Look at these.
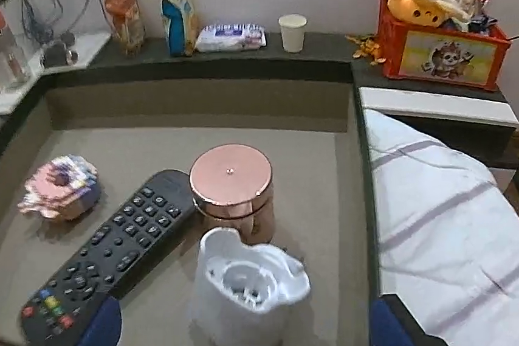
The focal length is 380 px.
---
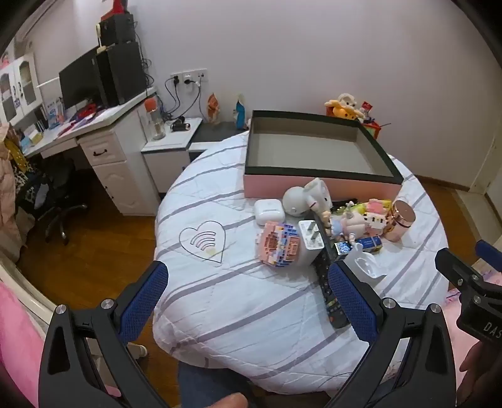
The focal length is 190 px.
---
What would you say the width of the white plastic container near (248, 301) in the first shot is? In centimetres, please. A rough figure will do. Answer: Around 5 centimeters, I'd say.
